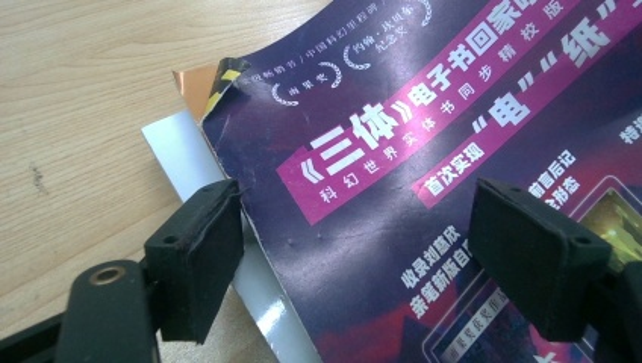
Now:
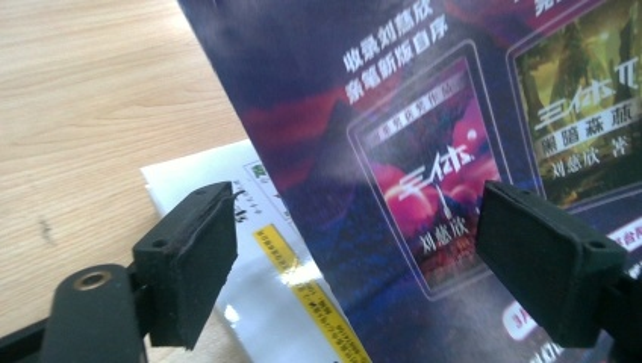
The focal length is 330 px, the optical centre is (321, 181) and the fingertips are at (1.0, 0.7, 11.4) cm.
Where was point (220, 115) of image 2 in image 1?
[226, 52]
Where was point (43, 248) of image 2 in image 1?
[35, 197]
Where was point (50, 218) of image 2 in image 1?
[42, 165]
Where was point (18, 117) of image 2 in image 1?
[6, 57]
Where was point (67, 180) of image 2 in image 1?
[59, 124]
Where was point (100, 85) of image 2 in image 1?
[93, 21]
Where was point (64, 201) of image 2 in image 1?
[56, 147]
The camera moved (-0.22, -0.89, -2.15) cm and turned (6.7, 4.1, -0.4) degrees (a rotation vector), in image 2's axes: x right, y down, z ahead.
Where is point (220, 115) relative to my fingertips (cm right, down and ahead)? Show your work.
In image 1: (226, 52)
Lens distortion: small
With the camera's turn undone = (226, 52) rotated by (-6.7, -4.1, 0.4) degrees = (205, 92)
Parallax in y = 92 - 115 = -23 px
Pixels from centre = 92 - 181 = -89 px
Depth = (focal length · move down - pixels from centre · move ahead) / parallax = (330 · (-0.89) - (-89) · (-2.15)) / (-23) = (-293.7 - 191.35) / (-23) = -485.05 / (-23) = 21.1 cm
Right of the camera = (x - centre x) · depth / focal length = (220 - 321) · 21.1 / 330 = -6.5 cm
Down from the camera = (y - centre y) · depth / focal length = (115 - 181) · 21.1 / 330 = -4.2 cm
From the fingertips = (right, down, depth) - fingertips = (-6.5, -4.2, 21.1) - (1.0, 0.7, 11.4) = (-7.5, -4.9, 9.7) cm
Would the fingertips close on that exact spot? no
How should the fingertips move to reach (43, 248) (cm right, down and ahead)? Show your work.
In image 1: (35, 197)
Lens distortion: small
With the camera's turn undone = (35, 197) rotated by (-6.7, -4.1, 0.4) degrees = (-14, 236)
Parallax in x = -14 - 43 = -57 px
Pixels from centre = -14 - 321 = -335 px
Depth = (focal length · move right - pixels from centre · move ahead) / parallax = (330 · (-0.22) - (-335) · (-2.15)) / (-57) = (-72.6 - 720.25) / (-57) = -792.85 / (-57) = 13.9 cm
Right of the camera ≈ -11.9 cm
Down from the camera ≈ 2.9 cm
From the fingertips = (right, down, depth) - fingertips = (-11.9, 2.9, 13.9) - (1.0, 0.7, 11.4) = (-12.9, 2.2, 2.5) cm
Would the fingertips close on that exact spot? no
